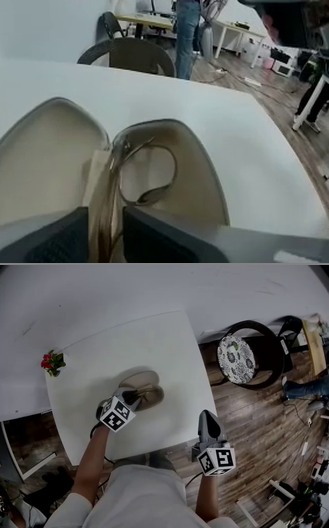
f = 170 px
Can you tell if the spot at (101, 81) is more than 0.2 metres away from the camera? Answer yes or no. yes
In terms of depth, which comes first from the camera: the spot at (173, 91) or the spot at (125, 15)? Of the two, the spot at (173, 91) and the spot at (125, 15), the one nearest the camera is the spot at (173, 91).
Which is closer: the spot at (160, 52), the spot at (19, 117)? Of the two, the spot at (160, 52) and the spot at (19, 117), the one nearest the camera is the spot at (19, 117).
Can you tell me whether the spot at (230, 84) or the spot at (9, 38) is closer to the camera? Of the spot at (230, 84) and the spot at (9, 38), the one in front from the camera's view is the spot at (9, 38).
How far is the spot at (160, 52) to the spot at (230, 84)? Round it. The distance separating the spot at (160, 52) and the spot at (230, 84) is roughly 1.82 metres.
